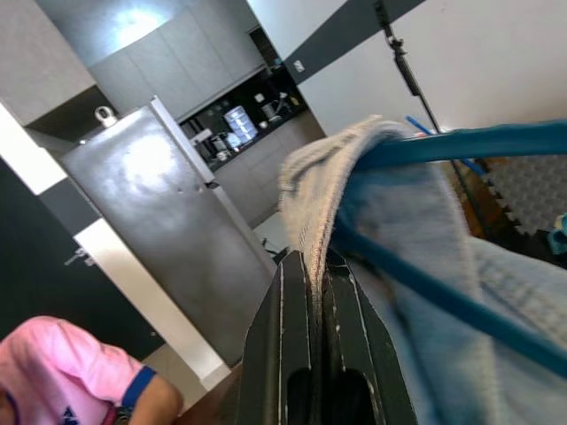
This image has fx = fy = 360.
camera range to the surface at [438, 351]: 4.2 inches
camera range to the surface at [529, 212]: 42.1 inches
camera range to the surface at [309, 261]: 3.5 inches
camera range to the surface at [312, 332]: 2.9 inches
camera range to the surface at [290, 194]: 4.9 inches
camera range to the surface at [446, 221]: 4.3 inches
